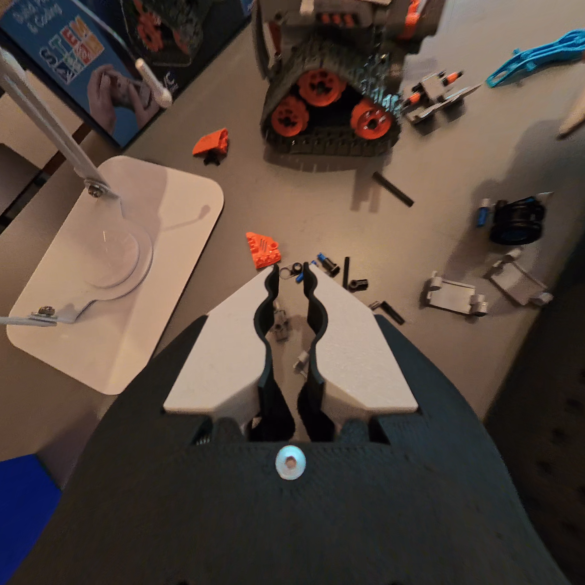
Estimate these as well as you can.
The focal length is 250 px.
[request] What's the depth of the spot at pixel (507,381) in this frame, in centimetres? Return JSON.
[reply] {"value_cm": 18.0}
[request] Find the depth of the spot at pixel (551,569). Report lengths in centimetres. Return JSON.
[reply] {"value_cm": 4.0}
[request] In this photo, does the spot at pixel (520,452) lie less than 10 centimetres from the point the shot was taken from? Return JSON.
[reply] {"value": false}
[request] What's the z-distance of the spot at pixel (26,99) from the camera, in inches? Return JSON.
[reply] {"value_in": 6.4}
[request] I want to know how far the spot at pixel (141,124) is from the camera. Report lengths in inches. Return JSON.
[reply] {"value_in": 11.1}
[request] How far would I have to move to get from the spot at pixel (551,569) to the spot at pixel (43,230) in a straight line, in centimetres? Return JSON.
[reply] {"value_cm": 41.4}
